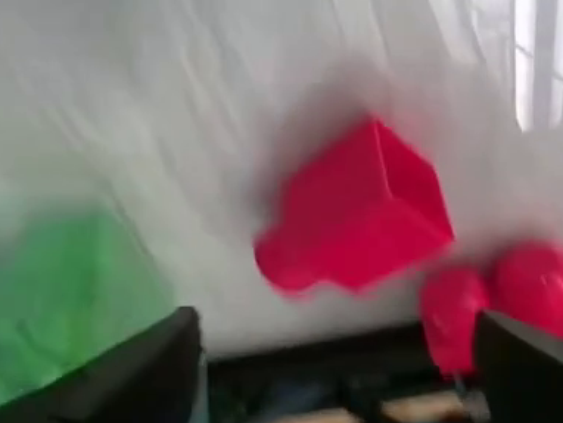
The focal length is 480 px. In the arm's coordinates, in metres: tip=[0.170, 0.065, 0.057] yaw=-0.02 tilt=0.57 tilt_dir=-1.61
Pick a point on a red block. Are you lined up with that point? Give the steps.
Red block: pixel (364, 224)
Where the gripper would land: (335, 200)
Offset right in the image ~ 0.007 m
Offset up in the image ~ 0.001 m
Image right, in the arm's axes = (cos(yaw), sin(yaw)) = (cos(-0.02), sin(-0.02)) = (1.000, -0.020)
Image up, in the arm's axes = (-sin(yaw), cos(yaw)) = (0.020, 1.000)
Move = offset right * image right + offset up * image up = 0.007 * (1.000, -0.020) + 0.001 * (0.020, 1.000) = (0.007, 0.001) m
Goal = tip + move = (0.170, 0.065) + (0.007, 0.001) = (0.177, 0.066) m
Length of the move = sqrt(0.007**2 + 0.001**2) = 0.007 m
Lined up (within 0.02 m)? 0.007 < 0.02, so yes
